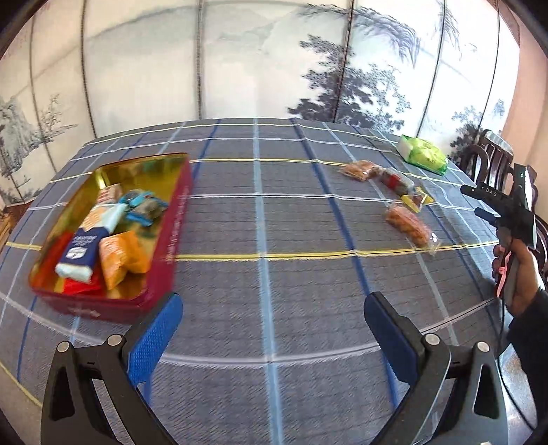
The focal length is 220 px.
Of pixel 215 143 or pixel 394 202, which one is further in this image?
pixel 215 143

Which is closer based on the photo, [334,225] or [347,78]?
[334,225]

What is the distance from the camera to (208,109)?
68.2 centimetres

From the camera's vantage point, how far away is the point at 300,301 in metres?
0.19

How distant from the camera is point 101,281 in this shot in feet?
0.56

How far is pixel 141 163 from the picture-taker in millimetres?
286

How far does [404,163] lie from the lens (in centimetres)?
46.5

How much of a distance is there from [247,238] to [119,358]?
0.20 m

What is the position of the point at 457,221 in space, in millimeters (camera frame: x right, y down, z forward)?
(363, -6, 313)

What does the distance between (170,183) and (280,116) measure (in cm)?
56.4

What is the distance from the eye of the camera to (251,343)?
159 millimetres

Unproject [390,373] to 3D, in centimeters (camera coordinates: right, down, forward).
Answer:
(10.6, 13.5, 13.7)

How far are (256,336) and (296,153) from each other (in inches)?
13.95

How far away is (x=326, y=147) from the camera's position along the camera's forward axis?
1.507 feet

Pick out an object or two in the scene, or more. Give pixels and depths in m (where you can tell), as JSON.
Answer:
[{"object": "orange pack", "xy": [122, 259], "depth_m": 0.168}, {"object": "painted folding screen", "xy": [239, 63], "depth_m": 0.576}, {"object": "green pack", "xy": [420, 154], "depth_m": 0.439}, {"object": "blue cracker pack", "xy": [83, 244]}, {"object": "blue-grey plaid cloth", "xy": [275, 210], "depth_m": 0.285}]

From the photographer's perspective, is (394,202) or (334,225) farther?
(394,202)

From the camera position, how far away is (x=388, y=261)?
23.3cm

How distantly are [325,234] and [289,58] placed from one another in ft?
2.13
